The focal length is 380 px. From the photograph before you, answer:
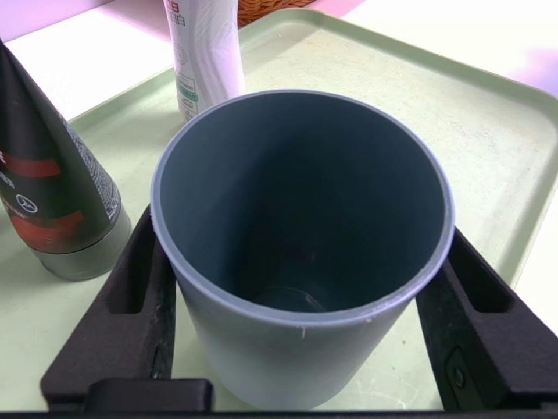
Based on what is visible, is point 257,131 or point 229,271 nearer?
point 257,131

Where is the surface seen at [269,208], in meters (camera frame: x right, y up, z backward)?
(-0.003, 0.000, -0.138)

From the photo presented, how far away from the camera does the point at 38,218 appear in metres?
0.138

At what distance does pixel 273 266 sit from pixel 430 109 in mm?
196

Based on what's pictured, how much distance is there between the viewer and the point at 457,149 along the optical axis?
0.259 m

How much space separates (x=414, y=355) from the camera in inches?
6.73

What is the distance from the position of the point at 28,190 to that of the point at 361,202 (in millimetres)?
115

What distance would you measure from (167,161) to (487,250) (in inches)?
7.41

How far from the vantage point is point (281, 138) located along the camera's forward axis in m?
0.117

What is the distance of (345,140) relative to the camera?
11.3 centimetres

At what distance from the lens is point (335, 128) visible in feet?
0.367

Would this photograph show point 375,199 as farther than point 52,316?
No

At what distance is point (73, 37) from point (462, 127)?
13.54 inches

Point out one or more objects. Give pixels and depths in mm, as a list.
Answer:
- cup (303,232): 145 mm

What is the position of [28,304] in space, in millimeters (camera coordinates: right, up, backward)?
(-119, -45, -169)

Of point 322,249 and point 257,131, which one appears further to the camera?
point 322,249

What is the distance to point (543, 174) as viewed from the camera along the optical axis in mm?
247

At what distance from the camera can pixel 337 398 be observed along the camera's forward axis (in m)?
0.157
